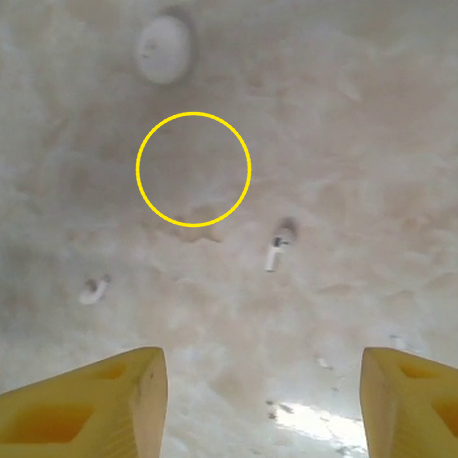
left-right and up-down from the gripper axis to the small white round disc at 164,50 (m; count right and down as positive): [-0.068, -0.012]
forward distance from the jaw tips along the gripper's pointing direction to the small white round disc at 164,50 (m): 0.284
